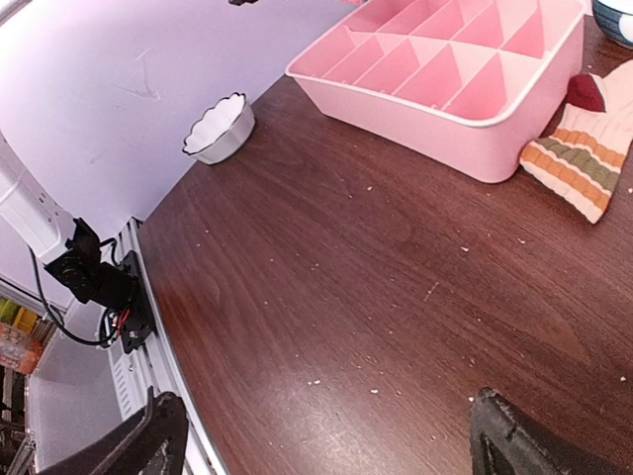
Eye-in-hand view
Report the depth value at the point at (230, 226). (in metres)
~0.423 m
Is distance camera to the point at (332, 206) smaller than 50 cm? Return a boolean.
true
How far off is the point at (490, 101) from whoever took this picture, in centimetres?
~27.6 cm
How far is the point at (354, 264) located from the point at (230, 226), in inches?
~7.7 in
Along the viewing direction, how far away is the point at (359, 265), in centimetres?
~29.8 cm
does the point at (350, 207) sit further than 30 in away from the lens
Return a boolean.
false
